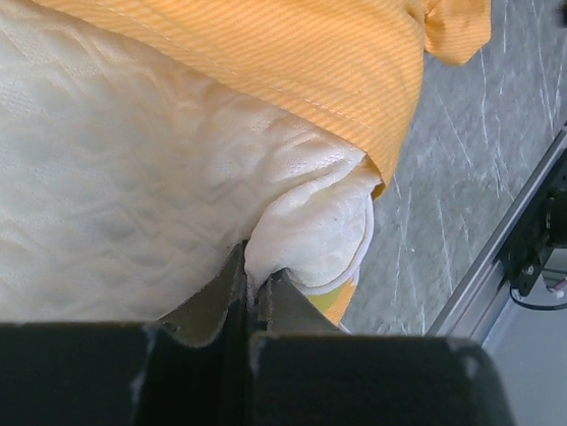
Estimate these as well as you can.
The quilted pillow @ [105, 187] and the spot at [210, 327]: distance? approx 4.5 in
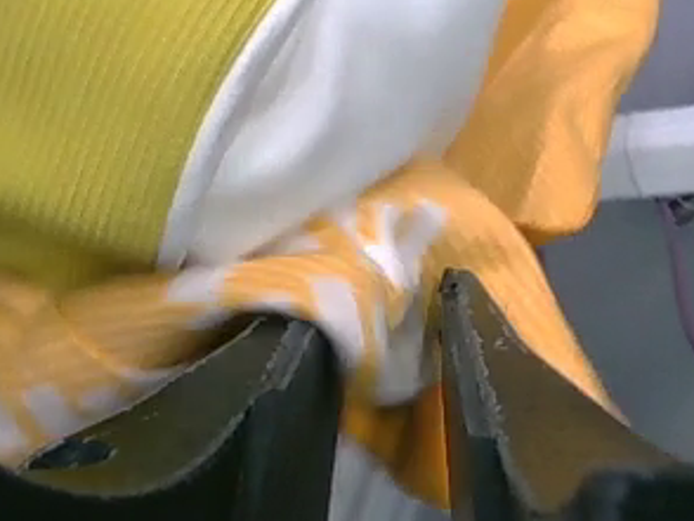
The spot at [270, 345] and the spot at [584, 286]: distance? approx 31.7 in
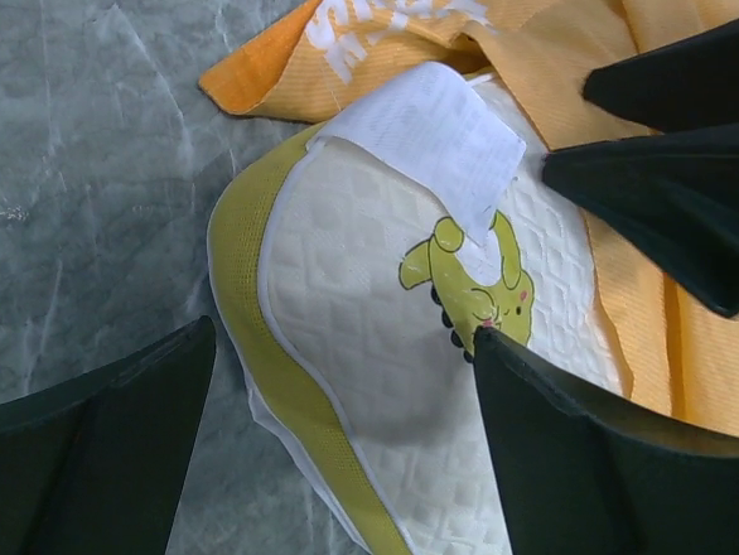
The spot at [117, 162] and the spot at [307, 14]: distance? approx 4.0 in
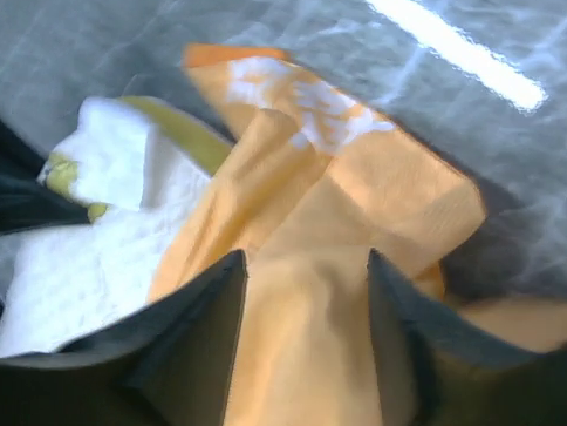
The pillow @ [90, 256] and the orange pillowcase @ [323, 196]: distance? approx 6.9 in
